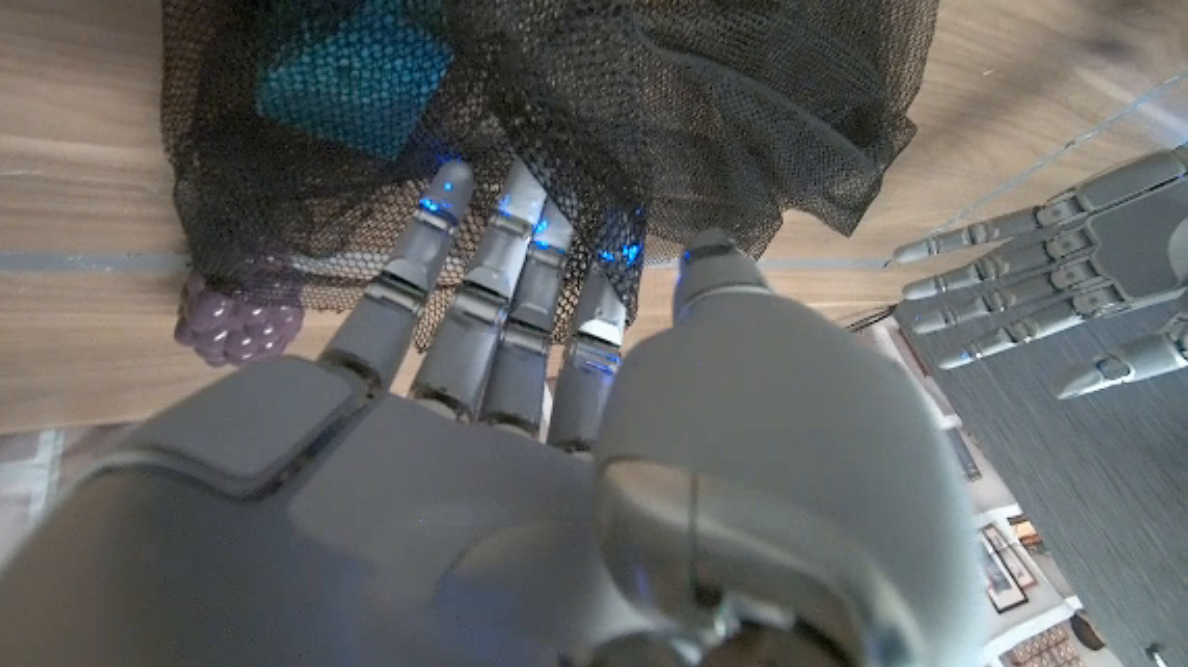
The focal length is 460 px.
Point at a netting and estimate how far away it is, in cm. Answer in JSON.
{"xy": [686, 63], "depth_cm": 24.7}
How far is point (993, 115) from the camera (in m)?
0.392
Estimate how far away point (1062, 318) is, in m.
0.355
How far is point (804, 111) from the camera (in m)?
0.287
